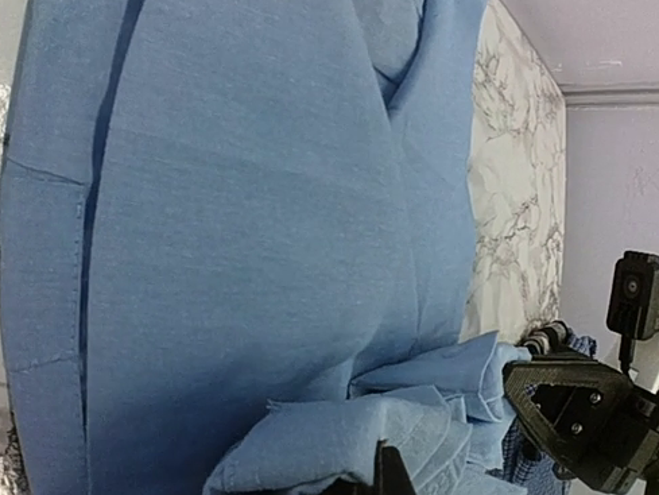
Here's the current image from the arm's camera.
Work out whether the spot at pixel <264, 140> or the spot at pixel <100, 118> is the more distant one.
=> spot at pixel <264, 140>
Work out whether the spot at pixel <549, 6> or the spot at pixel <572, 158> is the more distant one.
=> spot at pixel <572, 158>
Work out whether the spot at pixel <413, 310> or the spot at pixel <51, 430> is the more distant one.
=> spot at pixel <413, 310>
